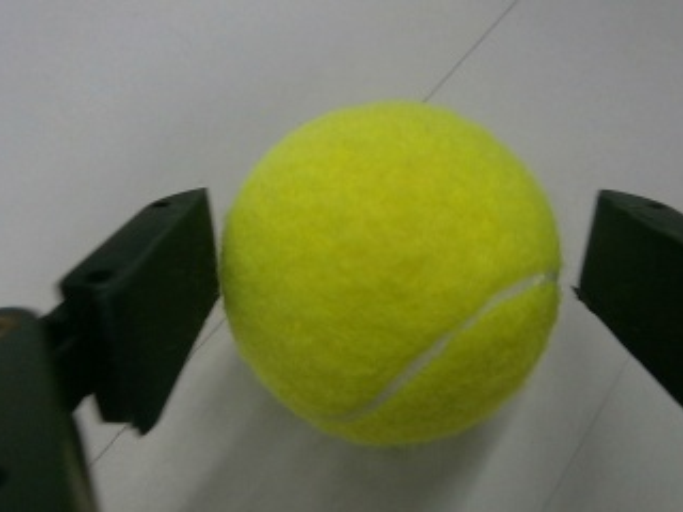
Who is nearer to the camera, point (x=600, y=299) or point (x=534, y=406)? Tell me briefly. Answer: Should be point (x=600, y=299).
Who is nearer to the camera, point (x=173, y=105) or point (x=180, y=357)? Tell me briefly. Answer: Should be point (x=180, y=357).
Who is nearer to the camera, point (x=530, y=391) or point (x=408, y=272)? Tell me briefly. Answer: Should be point (x=408, y=272).
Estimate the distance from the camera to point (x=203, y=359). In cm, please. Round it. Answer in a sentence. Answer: I'd say 12cm.
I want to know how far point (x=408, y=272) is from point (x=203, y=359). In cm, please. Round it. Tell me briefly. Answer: Close to 8cm.
